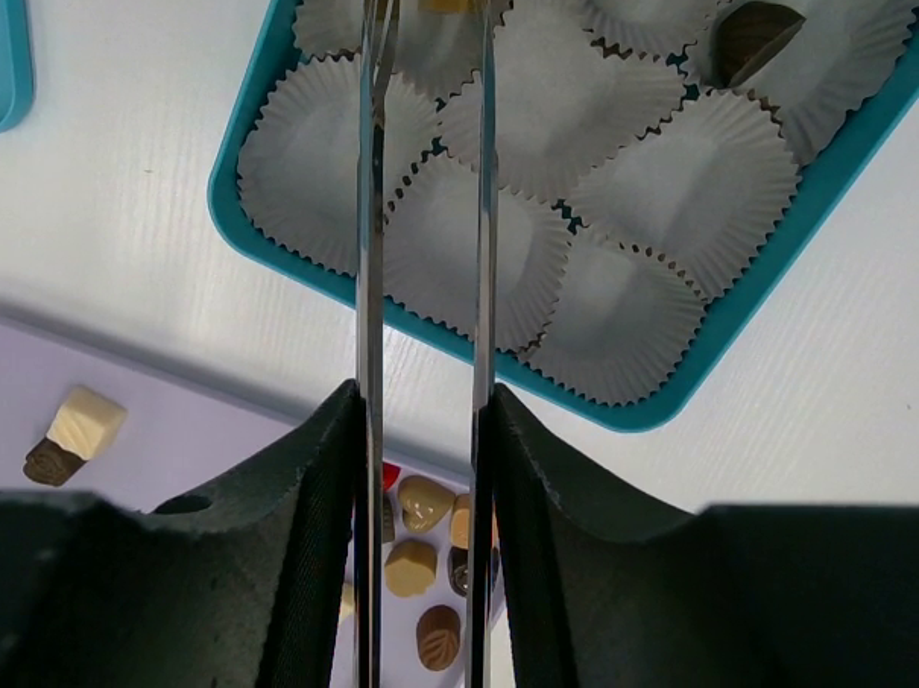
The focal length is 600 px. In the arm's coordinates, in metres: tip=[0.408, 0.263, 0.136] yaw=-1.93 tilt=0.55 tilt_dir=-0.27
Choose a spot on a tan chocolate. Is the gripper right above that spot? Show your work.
Tan chocolate: pixel (410, 565)
Going straight down, the gripper lands at: (443, 288)
Gap right in the image ≈ -0.015 m
Gap up in the image ≈ -0.143 m
Image right, in the arm's axes = (cos(yaw), sin(yaw)) = (cos(-1.93), sin(-1.93)) = (-0.352, -0.936)
Image up, in the arm's axes = (-sin(yaw), cos(yaw)) = (0.936, -0.352)
Move = gap right × image right + gap up × image up = -0.015 × (-0.352, -0.936) + (-0.143) × (0.936, -0.352) = (-0.129, 0.064) m
Target = tip + move = (0.408, 0.263) + (-0.129, 0.064) = (0.279, 0.327) m
Length of the move = √((-0.129)² + 0.064²) = 0.144 m
Lined up (within 0.02 m)? 0.144 ≥ 0.02, so no
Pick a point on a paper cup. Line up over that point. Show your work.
Paper cup: pixel (300, 157)
Going straight down, the gripper lands at: (443, 288)
Gap right in the image ≈ -0.059 m
Gap up in the image ≈ 0.052 m
Image right, in the arm's axes = (cos(yaw), sin(yaw)) = (cos(-1.93), sin(-1.93)) = (-0.352, -0.936)
Image up, in the arm's axes = (-sin(yaw), cos(yaw)) = (0.936, -0.352)
Move = gap right × image right + gap up × image up = -0.059 × (-0.352, -0.936) + 0.052 × (0.936, -0.352) = (0.069, 0.037) m
Target = tip + move = (0.408, 0.263) + (0.069, 0.037) = (0.477, 0.300) m
Length of the move = √(0.069² + 0.037²) = 0.078 m
Lined up before moving (within 0.02 m)? 0.078 ≥ 0.02, so no
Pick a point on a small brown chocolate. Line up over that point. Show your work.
Small brown chocolate: pixel (49, 467)
Going straight down, the gripper lands at: (443, 288)
Gap right in the image ≈ -0.190 m
Gap up in the image ≈ -0.093 m
Image right, in the arm's axes = (cos(yaw), sin(yaw)) = (cos(-1.93), sin(-1.93)) = (-0.352, -0.936)
Image up, in the arm's axes = (-sin(yaw), cos(yaw)) = (0.936, -0.352)
Move = gap right × image right + gap up × image up = -0.190 × (-0.352, -0.936) + (-0.093) × (0.936, -0.352) = (-0.020, 0.211) m
Target = tip + move = (0.408, 0.263) + (-0.020, 0.211) = (0.388, 0.474) m
Length of the move = √((-0.020)² + 0.211²) = 0.212 m
Lined up before moving (within 0.02 m)? 0.212 ≥ 0.02, so no
